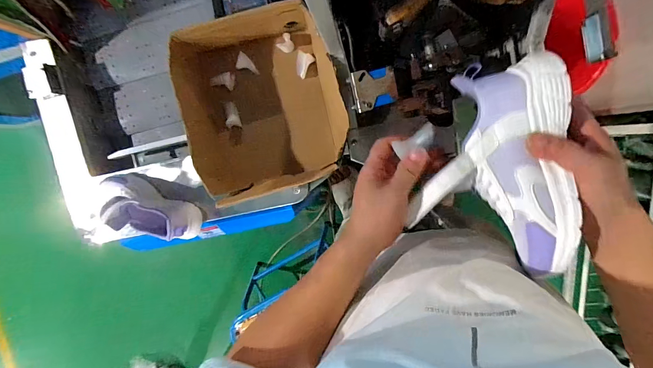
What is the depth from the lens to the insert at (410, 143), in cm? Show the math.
Edge pixels: (393, 151), (435, 127)
Actual span across the line of sight ~ 5.5 cm
Span in the image = sqrt((435 - 393)**2 + (151 - 127)**2) = 48 px
Focal length ~ 330 px
Depth = focal length * actual span / span in the image = 330 * 5.5 / 48 = 37.8 cm
